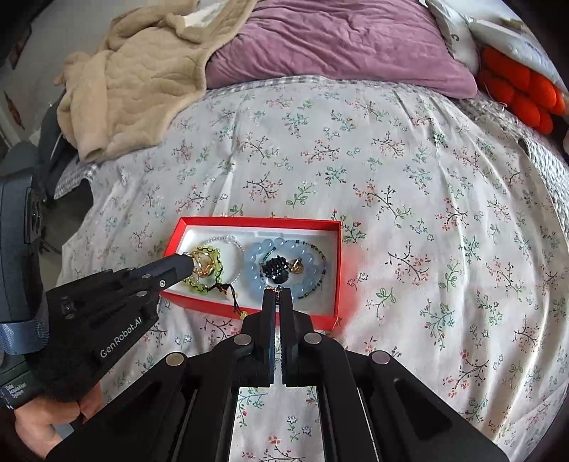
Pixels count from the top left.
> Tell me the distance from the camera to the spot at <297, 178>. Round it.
Its depth is about 0.30 metres.
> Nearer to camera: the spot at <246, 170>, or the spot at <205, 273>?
The spot at <205, 273> is in front.
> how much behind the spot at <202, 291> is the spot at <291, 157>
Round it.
0.12 metres more distance.
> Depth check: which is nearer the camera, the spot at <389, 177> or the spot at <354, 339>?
I'd say the spot at <354, 339>.
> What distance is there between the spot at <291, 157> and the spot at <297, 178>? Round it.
Roughly 0.05 metres.
